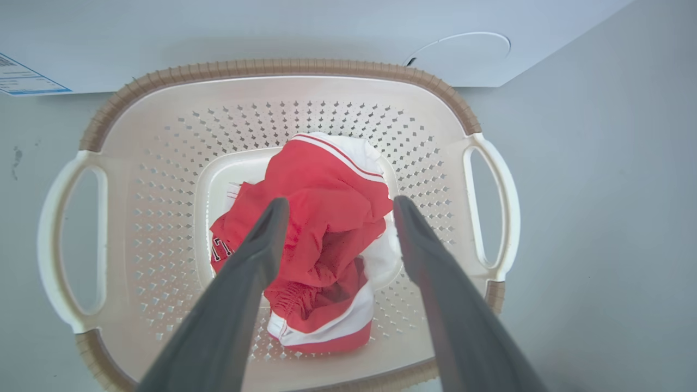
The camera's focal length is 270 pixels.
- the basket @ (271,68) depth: 22 cm.
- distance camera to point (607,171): 42 cm.
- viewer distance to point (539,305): 37 cm.
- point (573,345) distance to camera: 37 cm.
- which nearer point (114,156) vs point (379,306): Point (114,156).
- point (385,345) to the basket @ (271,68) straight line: 25 cm.
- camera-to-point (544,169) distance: 41 cm.
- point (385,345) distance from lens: 23 cm.
